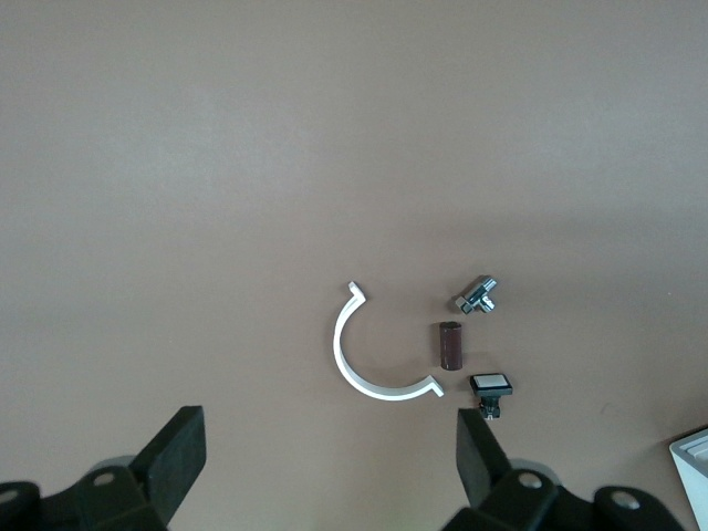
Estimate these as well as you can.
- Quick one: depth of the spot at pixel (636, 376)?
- I'd say 23.9 inches.
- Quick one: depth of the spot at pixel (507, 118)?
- I'd say 21.3 inches.
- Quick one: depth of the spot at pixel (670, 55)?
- I'd say 20.7 inches.
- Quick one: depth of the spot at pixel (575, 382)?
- I'd say 24.0 inches.
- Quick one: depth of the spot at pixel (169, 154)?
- I'd say 21.5 inches.
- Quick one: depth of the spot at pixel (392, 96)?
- I'd say 21.0 inches.
